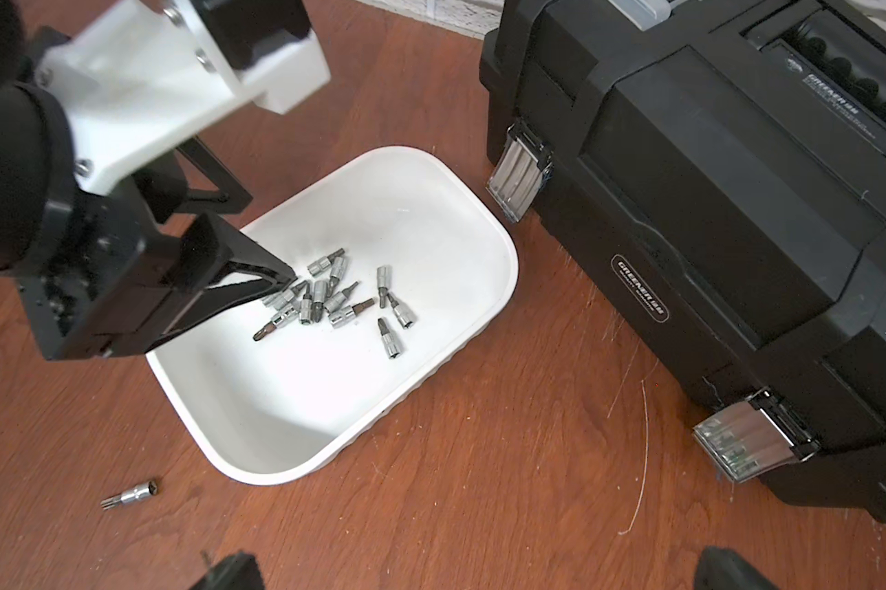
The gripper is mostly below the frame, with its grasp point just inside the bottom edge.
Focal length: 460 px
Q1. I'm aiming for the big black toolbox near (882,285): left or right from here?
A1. Right, judging by the image.

